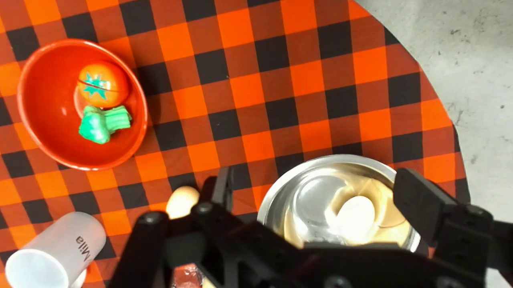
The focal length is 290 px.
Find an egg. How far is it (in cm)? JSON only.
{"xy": [356, 217], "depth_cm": 42.3}
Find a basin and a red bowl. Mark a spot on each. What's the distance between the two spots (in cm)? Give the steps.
Basin: at (318, 200), depth ≈ 43.3 cm
Red bowl: at (47, 112), depth ≈ 39.4 cm
Difference in the image plane ≈ 39.0 cm
Depth difference = 43.3 - 39.4 = 3.9 cm
Distance = sqrt(difference in the image plane^2 + depth difference^2) = sqrt(39.0^2 + 3.9^2) = 39.2 cm
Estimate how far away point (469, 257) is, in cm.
8.5
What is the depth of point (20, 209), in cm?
47.0
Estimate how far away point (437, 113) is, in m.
0.395
